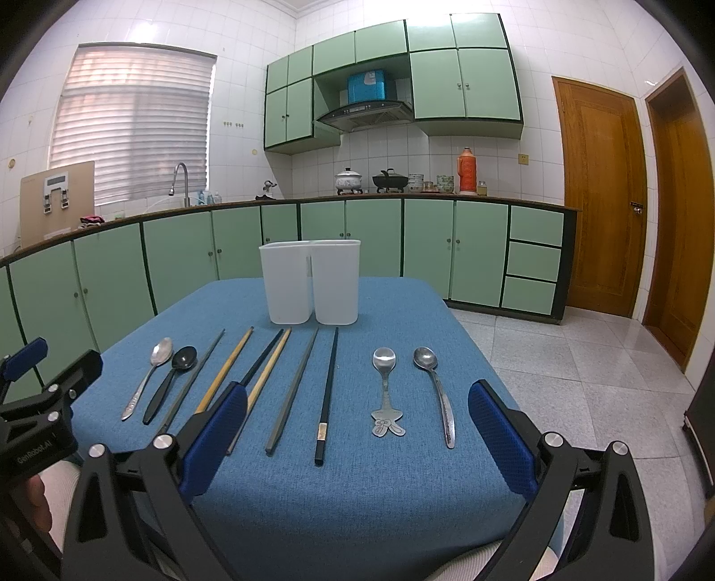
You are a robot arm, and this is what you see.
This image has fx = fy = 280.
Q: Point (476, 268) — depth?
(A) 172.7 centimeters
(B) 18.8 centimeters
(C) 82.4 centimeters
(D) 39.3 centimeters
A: A
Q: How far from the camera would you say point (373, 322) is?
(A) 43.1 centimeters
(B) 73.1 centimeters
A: A
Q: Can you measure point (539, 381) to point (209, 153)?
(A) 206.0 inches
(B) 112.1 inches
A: B
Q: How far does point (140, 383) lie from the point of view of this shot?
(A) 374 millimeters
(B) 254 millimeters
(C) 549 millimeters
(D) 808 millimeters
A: B
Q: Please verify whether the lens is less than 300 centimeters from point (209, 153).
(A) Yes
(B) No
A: A
